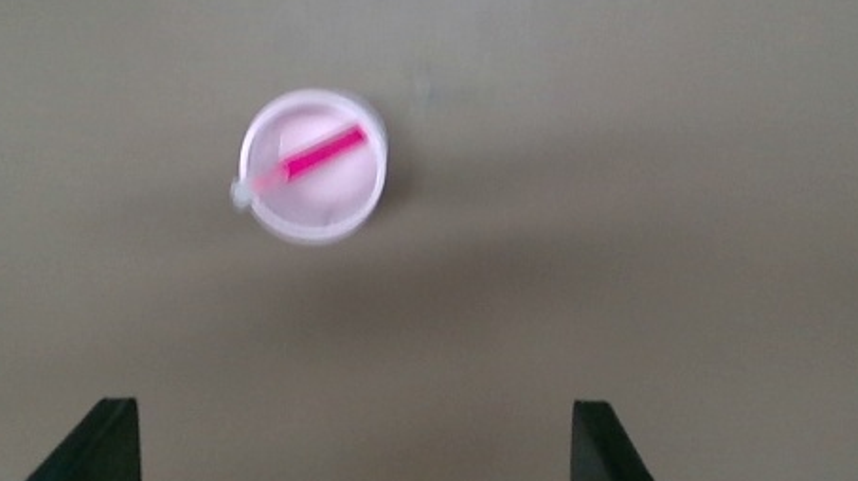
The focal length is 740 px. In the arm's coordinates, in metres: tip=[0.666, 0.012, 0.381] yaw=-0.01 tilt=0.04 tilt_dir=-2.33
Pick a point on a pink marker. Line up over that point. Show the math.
Pink marker: pixel (343, 141)
Going straight down, the gripper lands at: (406, 161)
Error right in the image ≈ -0.042 m
Error up in the image ≈ 0.021 m
Image right, in the arm's axes = (cos(yaw), sin(yaw)) = (cos(-0.01), sin(-0.01)) = (1.000, -0.010)
Image up, in the arm's axes = (-sin(yaw), cos(yaw)) = (0.010, 1.000)
Move = error right * image right + error up * image up = -0.042 * (1.000, -0.010) + 0.021 * (0.010, 1.000) = (-0.042, 0.021) m
Target = tip + move = (0.666, 0.012) + (-0.042, 0.021) = (0.624, 0.033) m
Distance to move = sqrt((-0.042)^2 + 0.021^2) = 0.047 m
Already lined up (within 0.02 m)? 0.047 >= 0.02, so no
